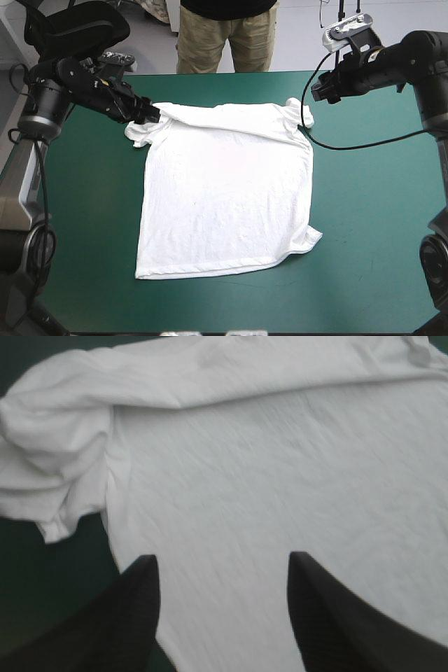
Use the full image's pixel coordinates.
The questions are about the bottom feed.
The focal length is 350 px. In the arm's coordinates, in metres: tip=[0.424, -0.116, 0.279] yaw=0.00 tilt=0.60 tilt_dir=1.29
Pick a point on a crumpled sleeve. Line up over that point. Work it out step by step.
Crumpled sleeve: at (49, 462)
Spot straight below the gripper: (182, 568)
Gap right in the picture: about -0.120 m
Gap up in the picture: about 0.098 m
Picture right, in the arm's axes = (cos(yaw), sin(yaw)) = (cos(0.00), sin(0.00)) = (1.000, 0.000)
Picture up, in the arm's axes = (-sin(yaw), cos(yaw)) = (0.000, 1.000)
Move = gap right * picture right + gap up * picture up = -0.120 * (1.000, 0.000) + 0.098 * (0.000, 1.000) = (-0.120, 0.098) m
Goal = tip + move = (0.424, -0.116) + (-0.120, 0.098) = (0.304, -0.018) m
Distance to move = sqrt((-0.120)^2 + 0.098^2) = 0.155 m
Lined up already (within 0.02 m)? 0.155 >= 0.02, so no
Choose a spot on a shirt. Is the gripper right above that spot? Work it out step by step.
Shirt: at (280, 462)
Spot straight below the gripper: (182, 568)
Gap right in the picture: about 0.101 m
Gap up in the picture: about 0.104 m
Picture right, in the arm's axes = (cos(yaw), sin(yaw)) = (cos(0.00), sin(0.00)) = (1.000, 0.000)
Picture up, in the arm's axes = (-sin(yaw), cos(yaw)) = (0.000, 1.000)
Move = gap right * picture right + gap up * picture up = 0.101 * (1.000, 0.000) + 0.104 * (0.000, 1.000) = (0.101, 0.104) m
Goal = tip + move = (0.424, -0.116) + (0.101, 0.104) = (0.525, -0.012) m
Distance to move = sqrt(0.101^2 + 0.104^2) = 0.145 m
Lined up (within 0.02 m)? 0.145 >= 0.02, so no
